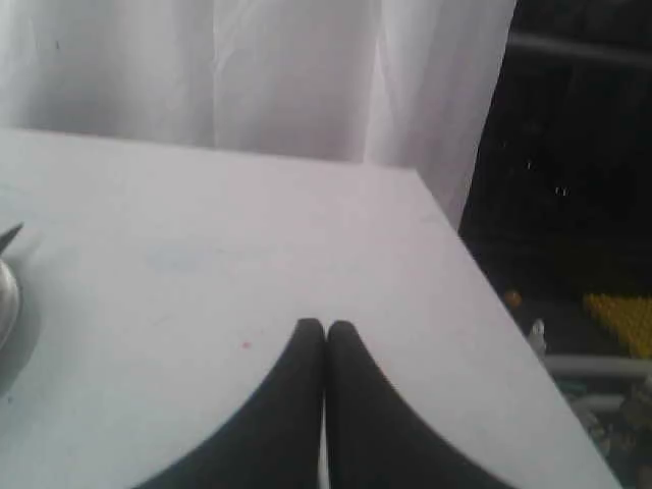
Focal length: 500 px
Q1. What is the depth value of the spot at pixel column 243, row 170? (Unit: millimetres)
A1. 730mm

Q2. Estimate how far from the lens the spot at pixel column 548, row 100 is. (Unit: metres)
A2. 1.141m

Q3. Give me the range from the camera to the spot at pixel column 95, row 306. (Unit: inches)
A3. 17.1in

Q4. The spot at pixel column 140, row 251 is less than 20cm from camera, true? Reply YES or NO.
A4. NO

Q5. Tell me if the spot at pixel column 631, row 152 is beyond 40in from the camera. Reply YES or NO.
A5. YES

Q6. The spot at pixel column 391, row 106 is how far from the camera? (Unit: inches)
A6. 30.0in

